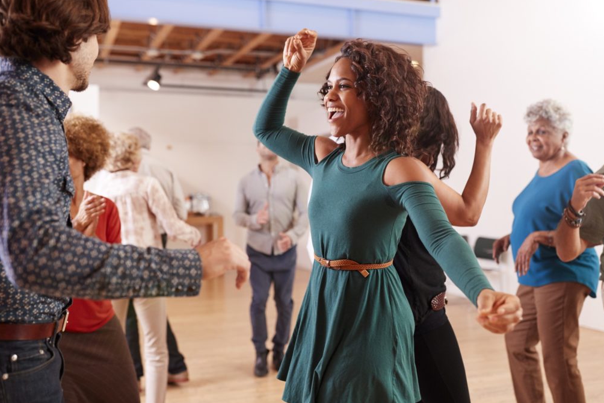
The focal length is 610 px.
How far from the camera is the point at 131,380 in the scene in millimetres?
2359

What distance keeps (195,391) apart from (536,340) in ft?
7.42

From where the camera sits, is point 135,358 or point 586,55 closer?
point 135,358

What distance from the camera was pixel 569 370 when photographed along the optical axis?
112 inches

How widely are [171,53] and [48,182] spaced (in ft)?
33.8

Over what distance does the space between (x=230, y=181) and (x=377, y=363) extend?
10.8 meters

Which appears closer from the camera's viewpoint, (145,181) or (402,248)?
(402,248)

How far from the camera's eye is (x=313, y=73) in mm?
10068

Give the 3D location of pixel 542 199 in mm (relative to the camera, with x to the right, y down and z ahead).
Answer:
(1199, -9, 3008)

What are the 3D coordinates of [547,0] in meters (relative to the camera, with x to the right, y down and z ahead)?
(2.25, -1.84, 5.54)

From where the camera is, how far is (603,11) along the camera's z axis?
16.4 feet

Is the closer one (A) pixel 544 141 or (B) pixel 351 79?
(B) pixel 351 79

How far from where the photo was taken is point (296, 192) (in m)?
5.27

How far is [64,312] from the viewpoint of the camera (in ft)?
4.72

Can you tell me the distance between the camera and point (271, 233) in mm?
5000

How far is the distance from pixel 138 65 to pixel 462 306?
26.3ft

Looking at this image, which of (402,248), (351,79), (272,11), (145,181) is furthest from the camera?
(272,11)

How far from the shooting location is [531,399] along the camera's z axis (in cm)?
298

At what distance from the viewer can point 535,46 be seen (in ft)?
18.8

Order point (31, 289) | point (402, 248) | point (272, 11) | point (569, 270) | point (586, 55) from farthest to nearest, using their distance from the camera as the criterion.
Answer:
point (272, 11) → point (586, 55) → point (569, 270) → point (402, 248) → point (31, 289)

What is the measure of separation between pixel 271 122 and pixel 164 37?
25.6 feet

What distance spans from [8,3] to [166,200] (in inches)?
97.5

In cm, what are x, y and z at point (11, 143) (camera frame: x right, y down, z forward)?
(-52, -10, 109)
